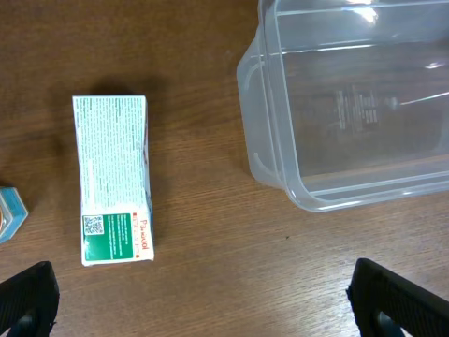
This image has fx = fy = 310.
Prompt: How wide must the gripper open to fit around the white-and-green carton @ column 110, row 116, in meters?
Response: 0.046 meters

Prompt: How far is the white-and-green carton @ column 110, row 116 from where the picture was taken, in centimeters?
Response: 21.4 centimeters

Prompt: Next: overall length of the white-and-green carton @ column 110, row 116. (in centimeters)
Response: 11.7 centimeters

